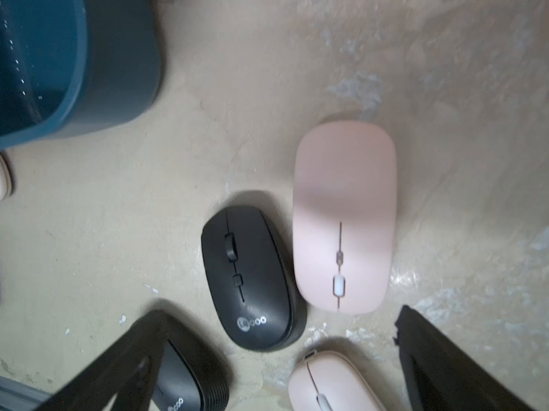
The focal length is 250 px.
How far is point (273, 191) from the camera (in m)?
0.172
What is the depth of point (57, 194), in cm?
22.7
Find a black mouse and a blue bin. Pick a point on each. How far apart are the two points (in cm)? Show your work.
Black mouse: pixel (259, 303), depth ≈ 15.8 cm
Blue bin: pixel (46, 51), depth ≈ 19.9 cm
Difference across the image ≈ 24.6 cm
Depth difference = 19.9 − 15.8 = 4.1 cm
Distance = √(difference across the image² + depth difference²) = √(24.6² + 4.1²) = 24.9 cm
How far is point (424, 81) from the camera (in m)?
0.138
